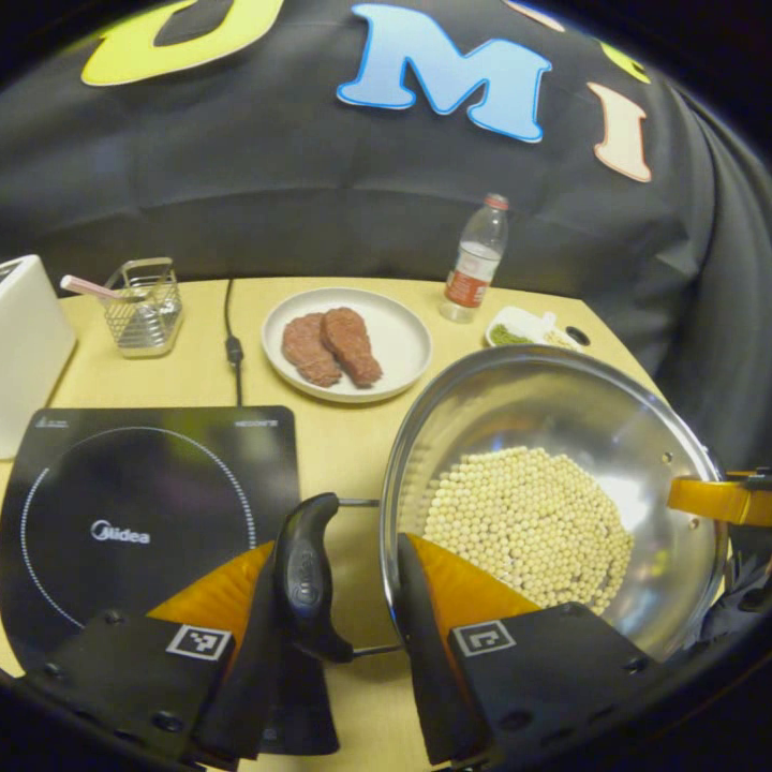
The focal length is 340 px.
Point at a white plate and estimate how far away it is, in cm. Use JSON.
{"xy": [401, 339], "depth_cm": 45.0}
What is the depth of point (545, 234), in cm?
51.4
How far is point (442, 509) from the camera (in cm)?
19.6
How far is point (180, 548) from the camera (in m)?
0.197
